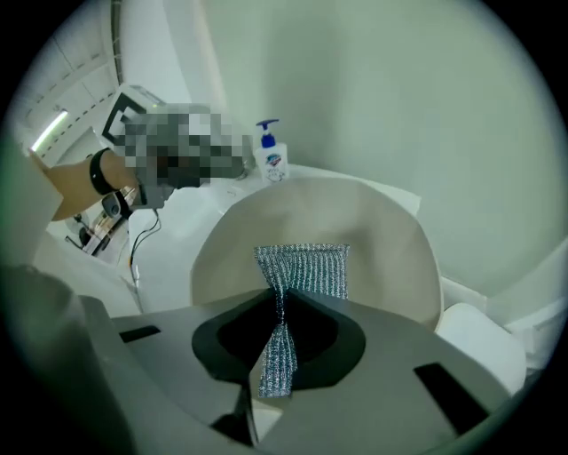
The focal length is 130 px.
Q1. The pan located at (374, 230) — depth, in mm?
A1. 203mm

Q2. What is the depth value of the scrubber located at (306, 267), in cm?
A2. 11.5cm

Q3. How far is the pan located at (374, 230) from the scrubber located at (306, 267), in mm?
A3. 162mm

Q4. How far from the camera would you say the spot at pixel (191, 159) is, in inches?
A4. 5.3in

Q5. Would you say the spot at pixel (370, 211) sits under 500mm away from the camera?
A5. yes

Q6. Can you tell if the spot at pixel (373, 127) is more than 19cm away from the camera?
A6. yes

